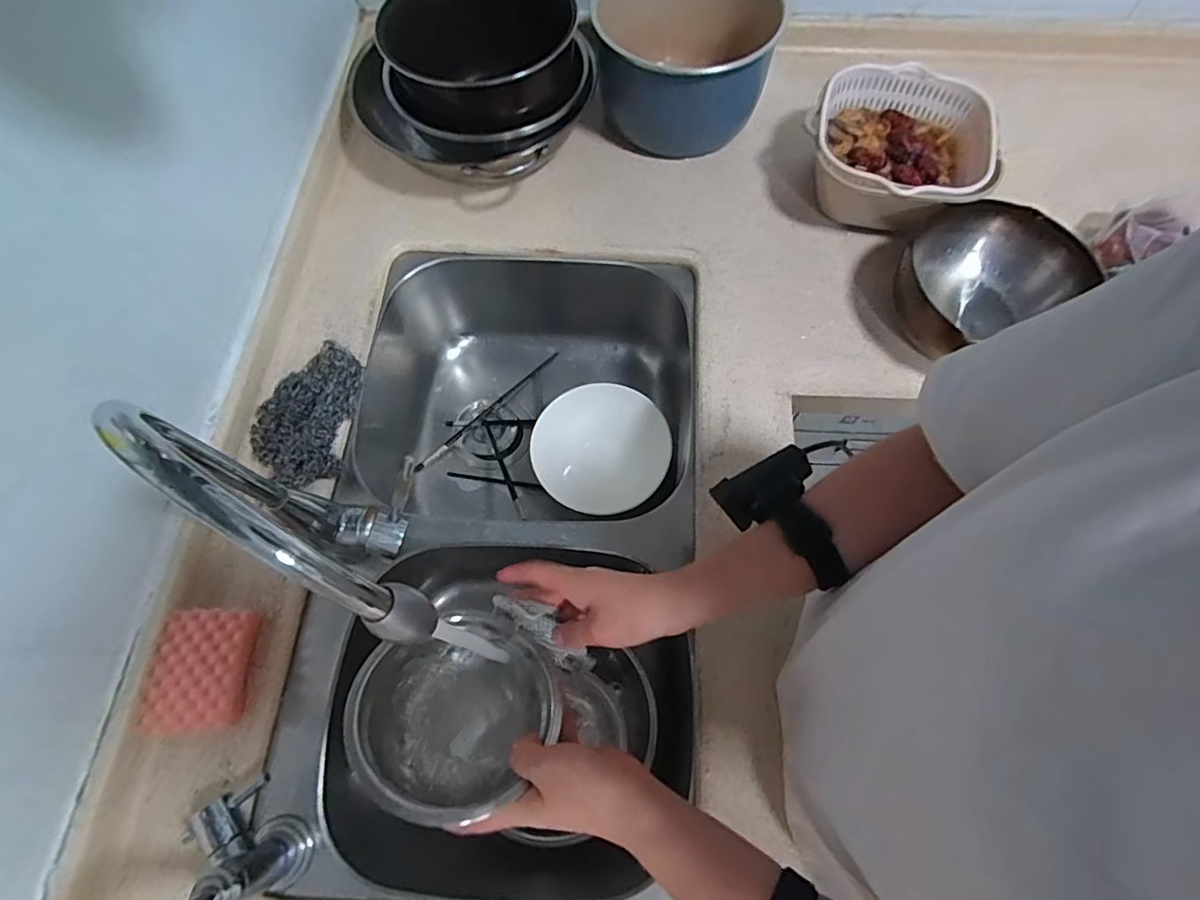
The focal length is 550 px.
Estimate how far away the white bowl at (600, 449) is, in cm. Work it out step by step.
Edges: (528, 449), (672, 449)
Physical span ≈ 18.9 cm
Span in the image = 672 - 528 = 144 px
Distance = focal length * physical span / span in the image = 550 * 18.9 / 144 = 72.2 cm
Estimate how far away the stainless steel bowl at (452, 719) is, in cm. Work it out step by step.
Edges: (452, 609), (452, 829)
Physical span ≈ 17.0 cm
Span in the image = 829 - 609 = 220 px
Distance = focal length * physical span / span in the image = 550 * 17.0 / 220 = 42.5 cm
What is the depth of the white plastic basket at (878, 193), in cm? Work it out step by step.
Edges: (807, 128), (998, 128)
Physical span ≈ 23.9 cm
Span in the image = 998 - 807 = 191 px
Distance = focal length * physical span / span in the image = 550 * 23.9 / 191 = 68.8 cm
